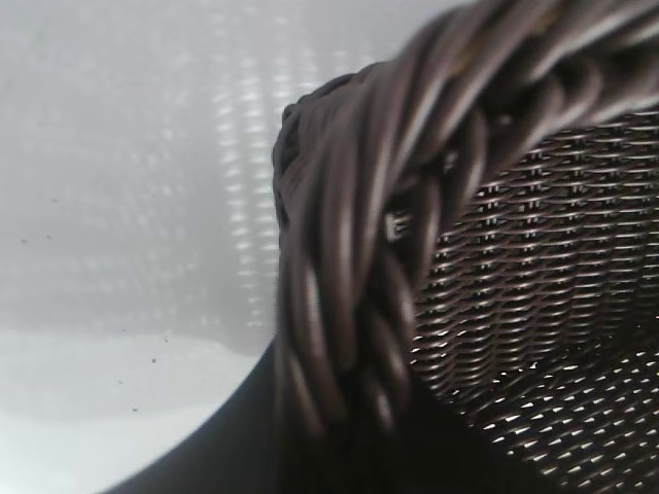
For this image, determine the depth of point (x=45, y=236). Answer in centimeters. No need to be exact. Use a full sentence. Relative to the camera, point (x=45, y=236) sits at a depth of 18 centimeters.
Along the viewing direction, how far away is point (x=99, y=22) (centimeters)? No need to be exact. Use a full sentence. The z-distance from the camera to point (x=99, y=22) is 16 centimeters.
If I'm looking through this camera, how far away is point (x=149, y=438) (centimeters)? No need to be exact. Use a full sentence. The distance between the lens and point (x=149, y=438) is 22 centimeters.
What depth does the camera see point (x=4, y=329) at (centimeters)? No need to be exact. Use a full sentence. The depth at point (x=4, y=329) is 18 centimeters.
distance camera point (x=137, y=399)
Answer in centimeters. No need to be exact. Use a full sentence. The range from the camera to point (x=137, y=399) is 21 centimeters.
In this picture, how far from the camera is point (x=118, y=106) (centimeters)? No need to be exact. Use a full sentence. From the lens, point (x=118, y=106) is about 17 centimeters away.
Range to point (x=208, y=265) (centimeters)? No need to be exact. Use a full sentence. The z-distance from the camera to point (x=208, y=265) is 20 centimeters.
